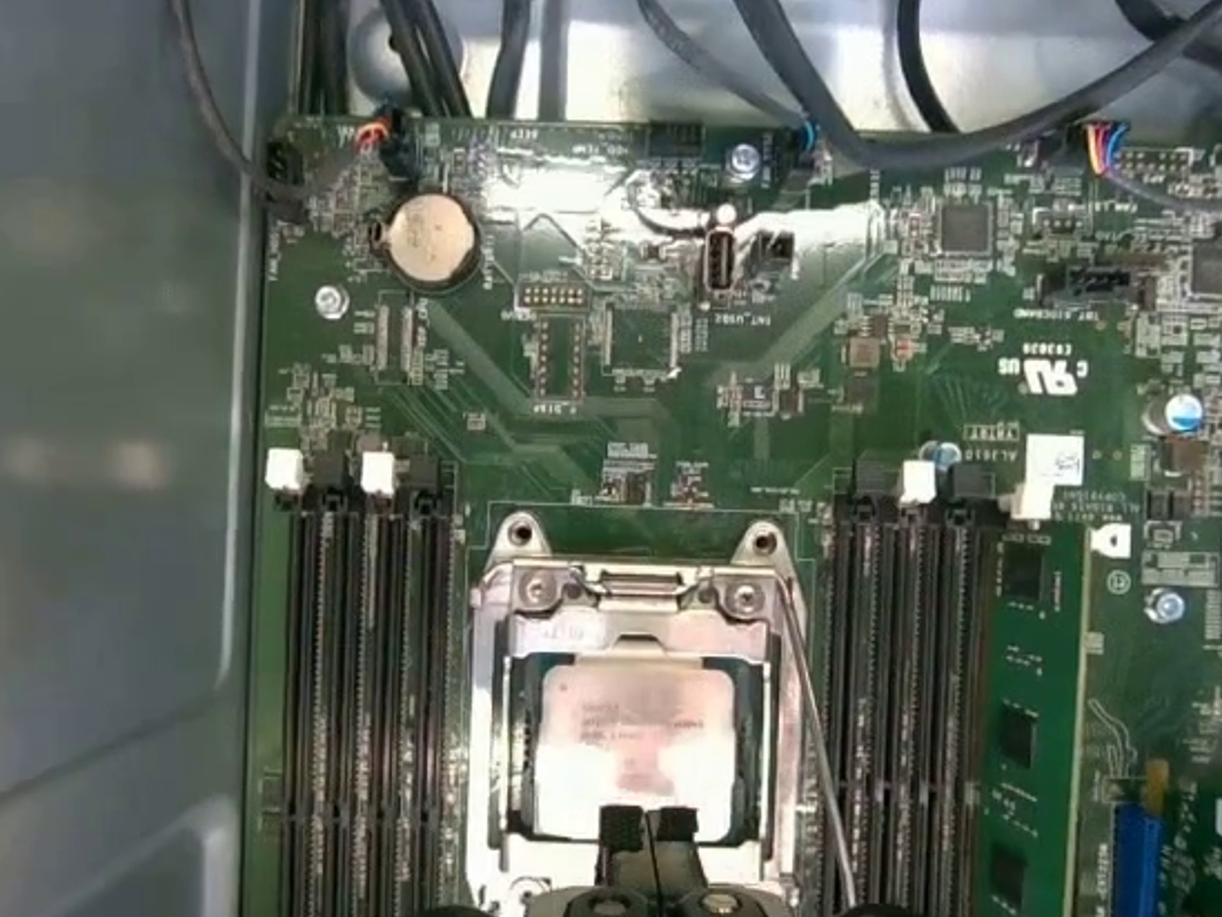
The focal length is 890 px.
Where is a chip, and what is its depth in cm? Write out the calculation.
Pixel: (1218, 254)
Endpoints: (1216, 239), (1216, 294)
Span in pixels = 294 - 239 = 55 px
Physical span ≈ 1.3 cm
Distance = focal length · physical span / span in pixels = 890 · 1.3 / 55 = 21.0 cm
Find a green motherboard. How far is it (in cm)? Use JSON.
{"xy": [655, 339], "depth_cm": 20.4}
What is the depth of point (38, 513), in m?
0.13
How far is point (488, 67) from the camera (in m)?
0.22
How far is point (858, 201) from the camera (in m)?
0.20
